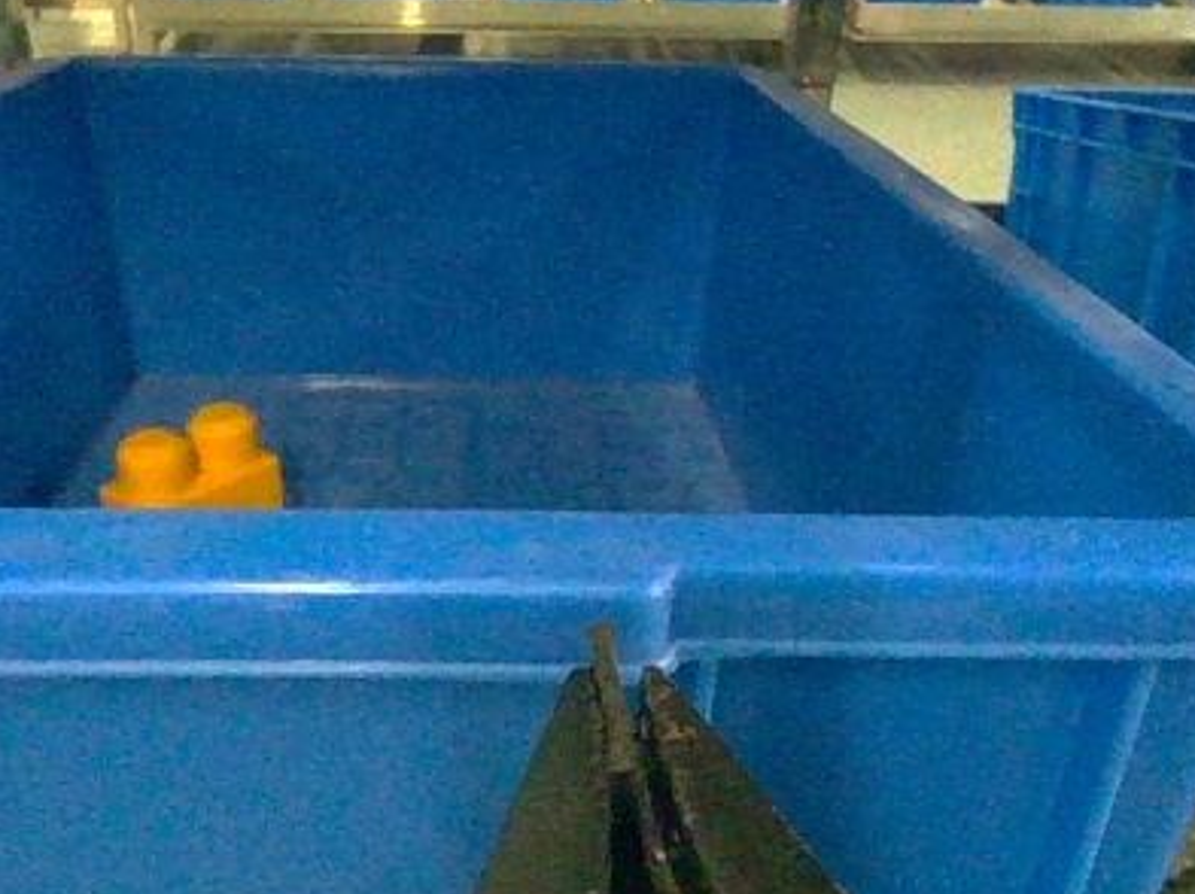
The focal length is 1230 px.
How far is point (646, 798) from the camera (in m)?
0.09
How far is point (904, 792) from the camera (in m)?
0.20
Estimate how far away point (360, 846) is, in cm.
18.9
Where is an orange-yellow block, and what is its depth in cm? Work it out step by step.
Location: (220, 463)
Opposite edges: (120, 454), (275, 454)
Apparent size = 275 - 120 = 155 px
Physical size ≈ 6.1 cm
Depth = focal length * physical size / apparent size = 1230 * 6.1 / 155 = 48.4 cm
